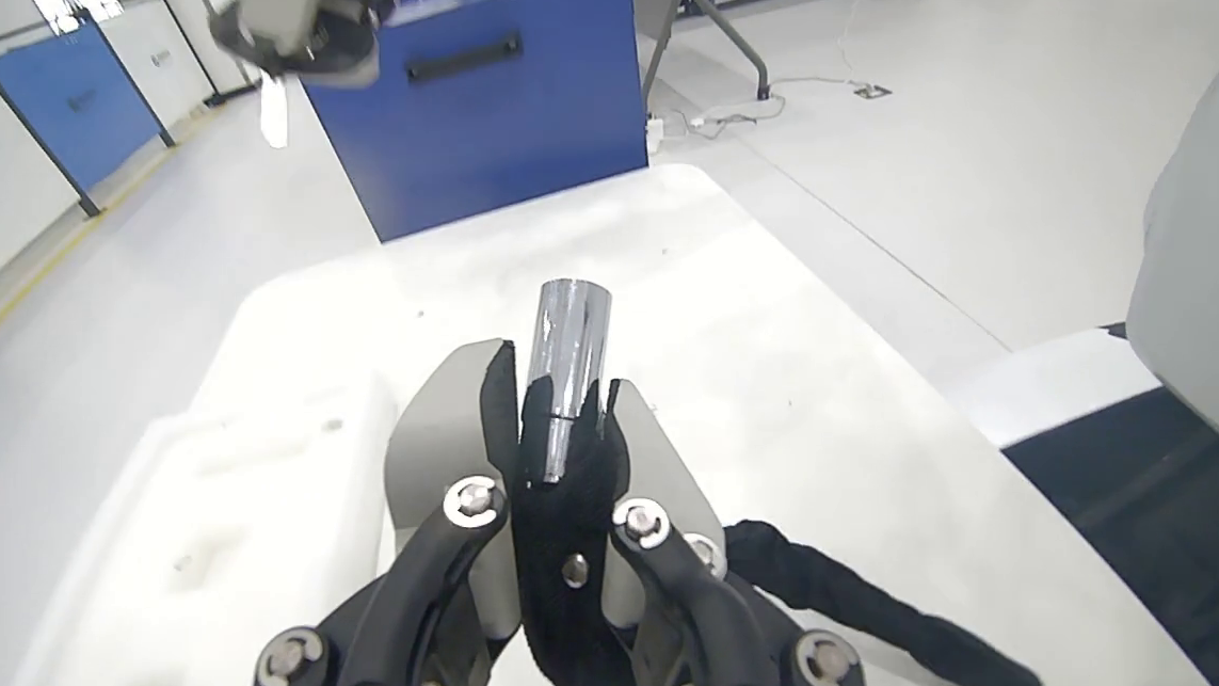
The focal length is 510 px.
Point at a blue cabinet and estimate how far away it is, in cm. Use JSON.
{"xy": [486, 91], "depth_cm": 60.6}
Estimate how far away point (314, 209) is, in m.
2.472
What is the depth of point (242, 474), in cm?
36.4
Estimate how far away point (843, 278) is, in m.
1.397
